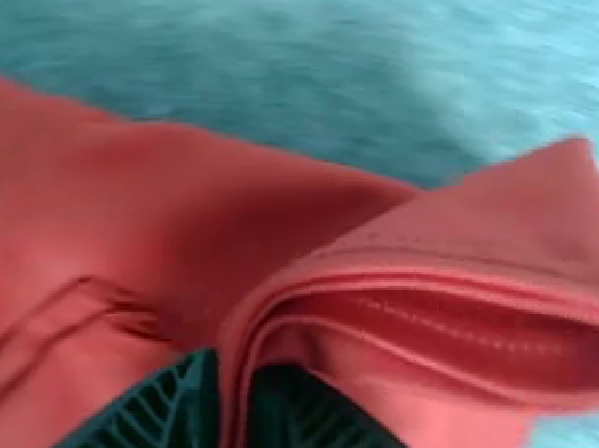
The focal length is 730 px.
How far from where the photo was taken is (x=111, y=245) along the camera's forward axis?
0.195m

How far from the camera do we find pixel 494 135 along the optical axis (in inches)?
10.08

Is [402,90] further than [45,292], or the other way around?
[402,90]

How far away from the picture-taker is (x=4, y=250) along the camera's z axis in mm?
199

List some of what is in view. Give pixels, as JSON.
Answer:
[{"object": "red cloth shirt", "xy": [119, 221]}]

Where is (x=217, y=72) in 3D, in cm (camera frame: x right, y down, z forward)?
(-2.9, -5.4, 26.0)

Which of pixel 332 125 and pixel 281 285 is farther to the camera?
pixel 332 125

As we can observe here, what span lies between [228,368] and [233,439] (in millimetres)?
12

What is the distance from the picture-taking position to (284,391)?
117 mm

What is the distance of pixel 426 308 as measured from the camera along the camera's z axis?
0.143 meters

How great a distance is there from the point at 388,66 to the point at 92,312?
5.34 inches

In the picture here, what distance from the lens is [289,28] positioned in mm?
264

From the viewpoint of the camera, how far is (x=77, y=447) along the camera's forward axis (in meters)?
0.098

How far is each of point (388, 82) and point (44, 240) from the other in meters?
0.131

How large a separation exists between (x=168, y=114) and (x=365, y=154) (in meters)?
0.071

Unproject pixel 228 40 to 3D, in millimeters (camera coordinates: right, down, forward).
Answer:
(-26, -66, 263)

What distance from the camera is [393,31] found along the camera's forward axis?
26.5 cm
